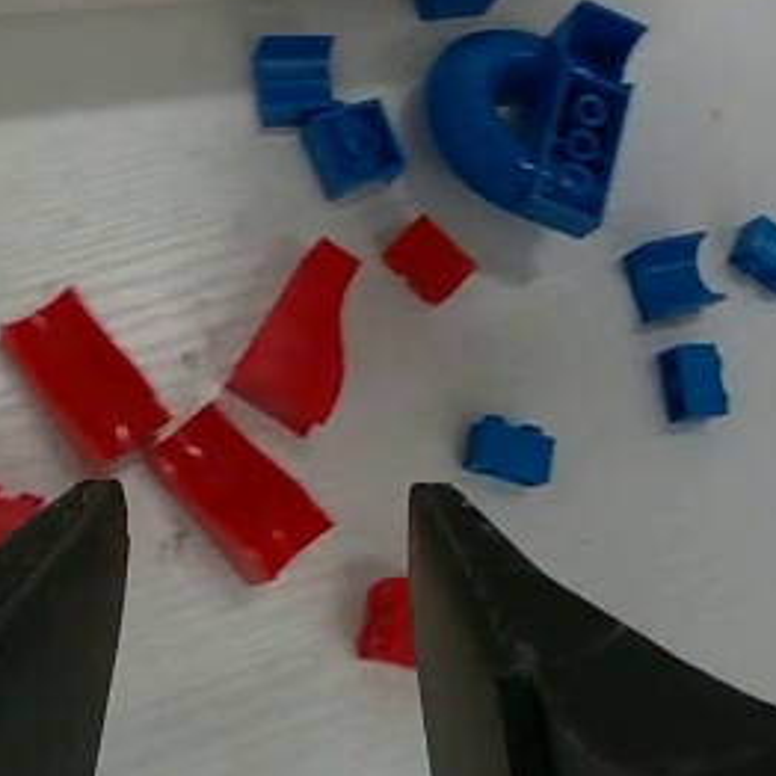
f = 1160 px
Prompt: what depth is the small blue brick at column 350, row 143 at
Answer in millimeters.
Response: I'd estimate 234 mm.

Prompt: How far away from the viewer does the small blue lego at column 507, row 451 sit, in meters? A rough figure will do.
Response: Roughly 0.23 m from the viewpoint.

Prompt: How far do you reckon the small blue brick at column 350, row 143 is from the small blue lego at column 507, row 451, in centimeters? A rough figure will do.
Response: I'd say 7 cm.

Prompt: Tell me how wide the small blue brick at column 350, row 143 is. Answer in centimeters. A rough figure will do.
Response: Just about 2 cm.

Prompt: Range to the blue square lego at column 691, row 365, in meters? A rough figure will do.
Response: Depth: 0.24 m.

